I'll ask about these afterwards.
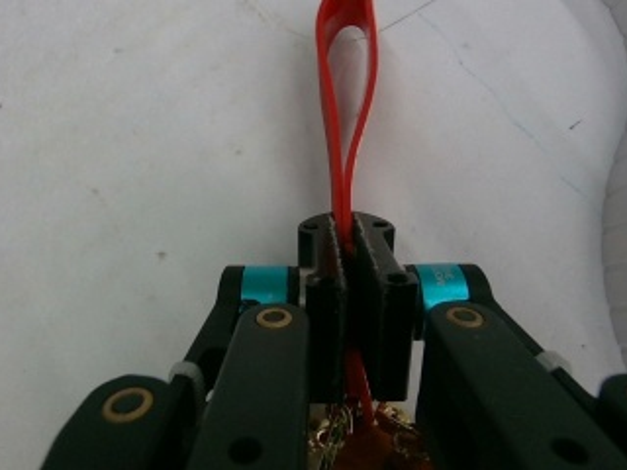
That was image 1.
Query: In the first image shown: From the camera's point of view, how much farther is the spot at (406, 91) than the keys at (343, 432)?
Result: 42 mm
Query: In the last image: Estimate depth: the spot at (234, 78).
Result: 122 mm
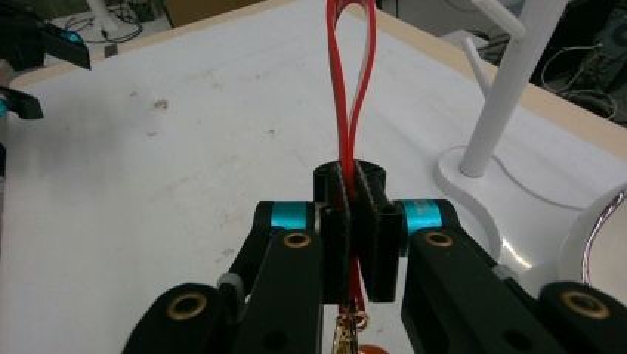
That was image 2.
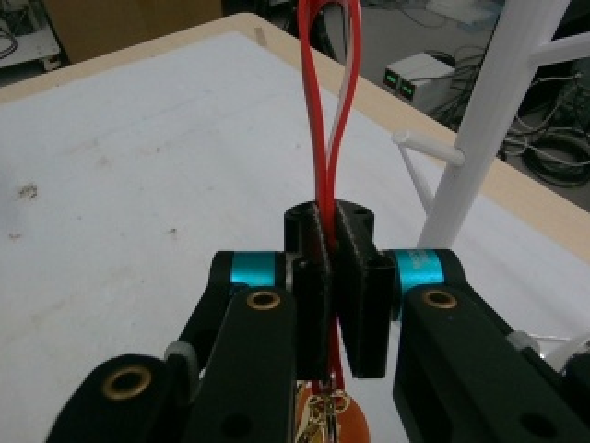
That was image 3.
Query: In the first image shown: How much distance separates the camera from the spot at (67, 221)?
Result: 112 mm
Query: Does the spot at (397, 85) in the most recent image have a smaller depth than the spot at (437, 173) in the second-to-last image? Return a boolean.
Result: False
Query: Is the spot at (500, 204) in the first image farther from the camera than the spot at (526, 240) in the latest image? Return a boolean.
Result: False
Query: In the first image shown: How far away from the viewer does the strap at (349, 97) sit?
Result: 121 mm
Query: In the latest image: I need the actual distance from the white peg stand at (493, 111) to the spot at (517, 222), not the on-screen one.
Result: 209 mm
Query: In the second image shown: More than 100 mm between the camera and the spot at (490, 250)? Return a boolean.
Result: True
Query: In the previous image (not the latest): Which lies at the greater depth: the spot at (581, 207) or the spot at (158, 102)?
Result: The spot at (158, 102)
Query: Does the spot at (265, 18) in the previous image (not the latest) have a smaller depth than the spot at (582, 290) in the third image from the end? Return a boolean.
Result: False
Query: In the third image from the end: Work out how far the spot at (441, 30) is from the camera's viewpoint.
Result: 126 mm
